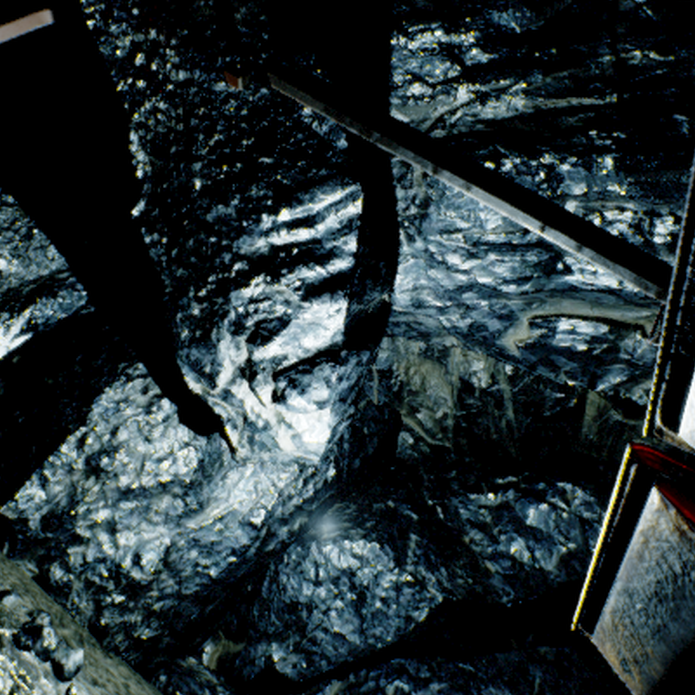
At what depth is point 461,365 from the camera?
8.71 m

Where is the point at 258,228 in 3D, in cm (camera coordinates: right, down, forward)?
(-78, -104, 472)

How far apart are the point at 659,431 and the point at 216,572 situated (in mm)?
7784

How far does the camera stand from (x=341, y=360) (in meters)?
5.91

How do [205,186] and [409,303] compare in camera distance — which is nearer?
[205,186]

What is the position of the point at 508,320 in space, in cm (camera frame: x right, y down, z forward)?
(193, -35, 682)

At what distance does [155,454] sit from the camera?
25.3ft

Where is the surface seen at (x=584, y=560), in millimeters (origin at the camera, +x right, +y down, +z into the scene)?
(3463, 3092, 8591)

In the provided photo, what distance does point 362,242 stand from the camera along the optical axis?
5.16 metres

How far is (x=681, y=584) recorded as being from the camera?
6.33 feet

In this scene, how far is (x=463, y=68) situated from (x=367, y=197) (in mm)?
1577

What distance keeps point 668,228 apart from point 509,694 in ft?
22.1

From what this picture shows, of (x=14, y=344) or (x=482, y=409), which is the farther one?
(x=482, y=409)

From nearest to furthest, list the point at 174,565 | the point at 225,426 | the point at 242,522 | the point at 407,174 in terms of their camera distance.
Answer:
the point at 407,174
the point at 225,426
the point at 174,565
the point at 242,522

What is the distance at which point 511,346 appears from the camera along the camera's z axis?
7174mm

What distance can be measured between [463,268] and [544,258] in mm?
860

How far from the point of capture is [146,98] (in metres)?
3.92

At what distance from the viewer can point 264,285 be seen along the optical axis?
5.10 metres

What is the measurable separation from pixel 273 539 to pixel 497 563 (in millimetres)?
3511

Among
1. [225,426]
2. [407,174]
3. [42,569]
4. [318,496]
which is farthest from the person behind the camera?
[318,496]

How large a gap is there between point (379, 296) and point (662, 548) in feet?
14.8

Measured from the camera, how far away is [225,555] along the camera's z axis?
842 centimetres

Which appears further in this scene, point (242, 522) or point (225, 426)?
point (242, 522)
